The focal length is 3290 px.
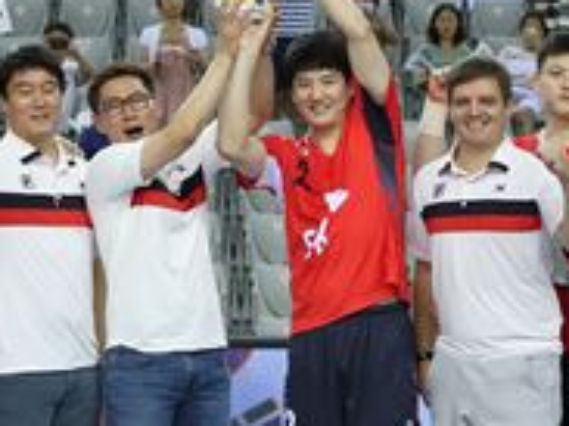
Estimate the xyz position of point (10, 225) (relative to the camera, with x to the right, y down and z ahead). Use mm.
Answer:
(-993, 45, 11966)

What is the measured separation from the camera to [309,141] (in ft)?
39.7

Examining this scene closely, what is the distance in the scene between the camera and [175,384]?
11957mm

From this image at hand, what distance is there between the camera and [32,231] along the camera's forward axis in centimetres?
1198

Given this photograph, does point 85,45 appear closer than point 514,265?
No

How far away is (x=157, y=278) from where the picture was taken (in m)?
12.0

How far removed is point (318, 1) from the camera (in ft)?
40.2

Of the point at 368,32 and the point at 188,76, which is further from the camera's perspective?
the point at 188,76

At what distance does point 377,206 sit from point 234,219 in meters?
8.42

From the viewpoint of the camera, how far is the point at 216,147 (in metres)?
12.0

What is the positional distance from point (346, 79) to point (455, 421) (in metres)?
1.32

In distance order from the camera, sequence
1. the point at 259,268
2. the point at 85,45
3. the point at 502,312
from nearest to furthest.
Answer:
the point at 502,312 → the point at 259,268 → the point at 85,45

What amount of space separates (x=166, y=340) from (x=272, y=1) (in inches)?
52.0

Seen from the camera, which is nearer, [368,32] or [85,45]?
[368,32]

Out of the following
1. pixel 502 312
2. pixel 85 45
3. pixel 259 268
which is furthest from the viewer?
pixel 85 45

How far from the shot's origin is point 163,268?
12.0 m

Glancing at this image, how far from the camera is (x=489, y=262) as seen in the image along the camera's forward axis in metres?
11.9

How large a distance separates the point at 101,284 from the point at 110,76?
844 mm

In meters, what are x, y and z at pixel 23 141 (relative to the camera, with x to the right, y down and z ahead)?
(-0.96, -0.26, 12.16)

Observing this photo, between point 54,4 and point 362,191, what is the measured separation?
12430 mm

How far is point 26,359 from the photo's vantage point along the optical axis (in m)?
11.9

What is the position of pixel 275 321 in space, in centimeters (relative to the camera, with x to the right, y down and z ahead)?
(-5, 63, 1916)

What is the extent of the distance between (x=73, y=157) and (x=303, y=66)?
935mm
